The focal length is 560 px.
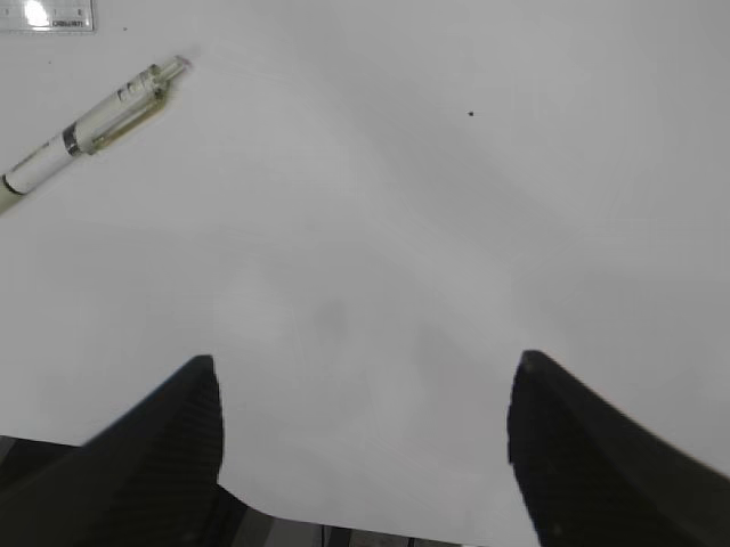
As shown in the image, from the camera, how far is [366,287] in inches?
10.23

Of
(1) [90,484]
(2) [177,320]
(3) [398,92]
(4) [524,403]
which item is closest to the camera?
(1) [90,484]

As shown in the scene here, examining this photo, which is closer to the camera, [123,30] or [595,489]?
[595,489]

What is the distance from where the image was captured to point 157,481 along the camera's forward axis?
0.09 m

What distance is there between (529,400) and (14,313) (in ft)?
0.86

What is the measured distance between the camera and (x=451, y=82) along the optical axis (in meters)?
0.24

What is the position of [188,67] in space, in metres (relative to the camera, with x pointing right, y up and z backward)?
(-0.077, 0.080, -0.244)

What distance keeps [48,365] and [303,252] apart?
14.0 centimetres

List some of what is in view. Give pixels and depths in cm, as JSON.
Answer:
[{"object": "cream pen", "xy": [86, 124], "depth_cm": 24.2}]

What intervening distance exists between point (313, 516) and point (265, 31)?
0.23m

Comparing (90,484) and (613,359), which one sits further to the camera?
(613,359)

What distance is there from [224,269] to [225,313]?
0.071ft

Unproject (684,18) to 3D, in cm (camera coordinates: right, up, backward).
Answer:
(12.9, 9.5, -22.9)

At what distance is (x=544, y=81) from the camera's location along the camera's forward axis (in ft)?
0.78

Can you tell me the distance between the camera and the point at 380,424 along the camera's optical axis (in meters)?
0.27

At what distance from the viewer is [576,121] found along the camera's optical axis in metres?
0.24

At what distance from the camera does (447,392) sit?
268 mm

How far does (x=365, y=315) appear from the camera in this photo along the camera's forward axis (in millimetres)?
262
